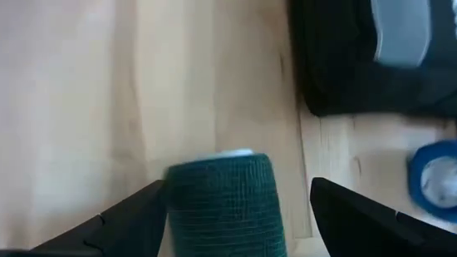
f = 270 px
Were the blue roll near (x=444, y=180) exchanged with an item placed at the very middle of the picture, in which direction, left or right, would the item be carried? Right.
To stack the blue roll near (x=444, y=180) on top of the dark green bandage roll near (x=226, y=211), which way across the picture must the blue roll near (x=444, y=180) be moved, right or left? Left.
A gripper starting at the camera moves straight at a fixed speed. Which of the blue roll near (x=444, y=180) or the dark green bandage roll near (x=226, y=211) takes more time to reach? The blue roll.
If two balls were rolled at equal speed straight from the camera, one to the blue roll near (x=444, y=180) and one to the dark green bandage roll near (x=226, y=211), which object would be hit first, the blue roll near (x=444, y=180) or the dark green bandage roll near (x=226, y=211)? The dark green bandage roll.
